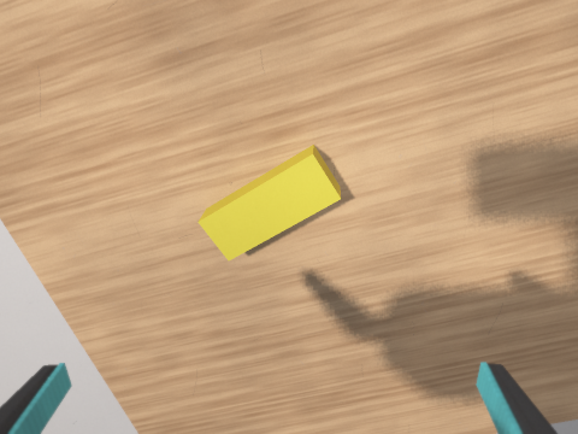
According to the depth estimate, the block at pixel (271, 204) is 20.9 centimeters from the camera.
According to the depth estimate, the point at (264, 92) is 20.4 centimeters from the camera.
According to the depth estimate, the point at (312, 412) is 28.8 centimeters from the camera.
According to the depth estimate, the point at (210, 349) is 27.1 centimeters from the camera.
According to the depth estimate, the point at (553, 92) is 19.4 centimeters from the camera.
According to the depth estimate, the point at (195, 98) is 20.8 centimeters from the camera.
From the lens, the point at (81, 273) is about 25.5 centimeters away.
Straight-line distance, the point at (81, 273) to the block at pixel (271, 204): 12.5 centimeters.
